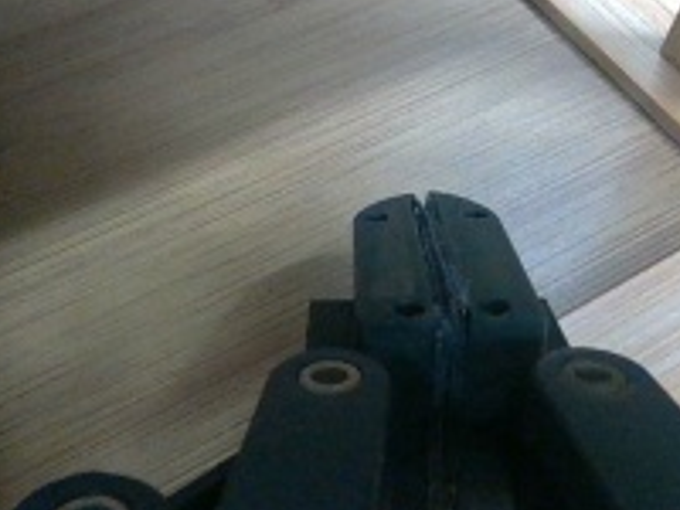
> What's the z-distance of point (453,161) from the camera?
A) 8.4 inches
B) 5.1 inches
B
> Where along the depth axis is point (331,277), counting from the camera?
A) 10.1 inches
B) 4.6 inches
B
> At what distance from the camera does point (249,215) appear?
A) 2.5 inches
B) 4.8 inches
B
